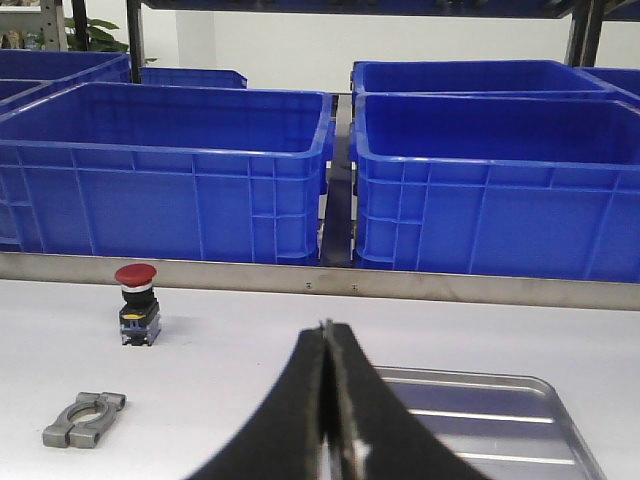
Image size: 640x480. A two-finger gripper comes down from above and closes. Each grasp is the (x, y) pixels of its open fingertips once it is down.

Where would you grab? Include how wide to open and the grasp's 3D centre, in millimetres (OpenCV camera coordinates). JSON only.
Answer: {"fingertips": [[50, 418], [124, 426]], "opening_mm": 62, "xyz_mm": [-180, 152, 391]}

